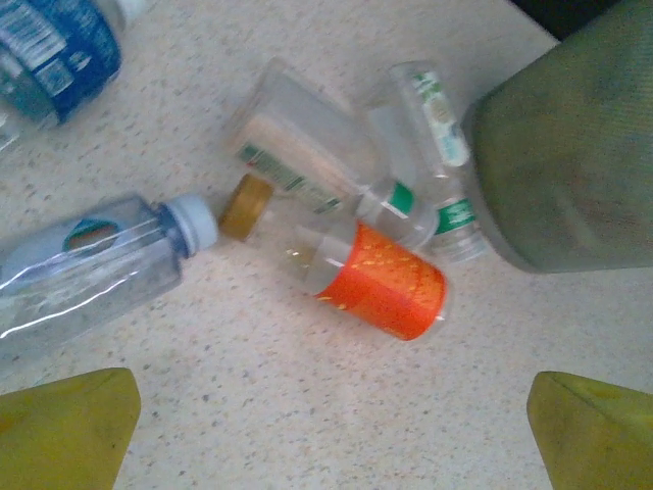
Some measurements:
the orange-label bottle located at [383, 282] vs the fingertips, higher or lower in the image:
higher
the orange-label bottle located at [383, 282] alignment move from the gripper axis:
right 3.1cm and down 5.9cm
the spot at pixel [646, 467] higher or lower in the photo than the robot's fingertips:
lower
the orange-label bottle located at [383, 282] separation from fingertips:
15.5cm
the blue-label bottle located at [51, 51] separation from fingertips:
18.8cm
